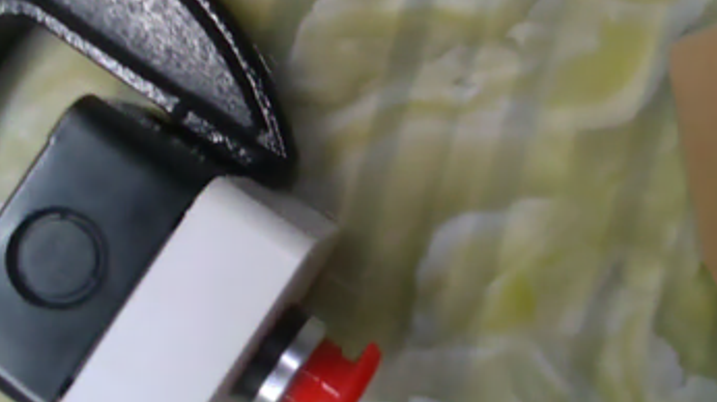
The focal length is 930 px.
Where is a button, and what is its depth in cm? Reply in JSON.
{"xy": [54, 253], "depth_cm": 22.3}
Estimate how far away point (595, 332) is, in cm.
29.4
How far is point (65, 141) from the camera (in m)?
0.224
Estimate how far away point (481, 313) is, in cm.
29.4
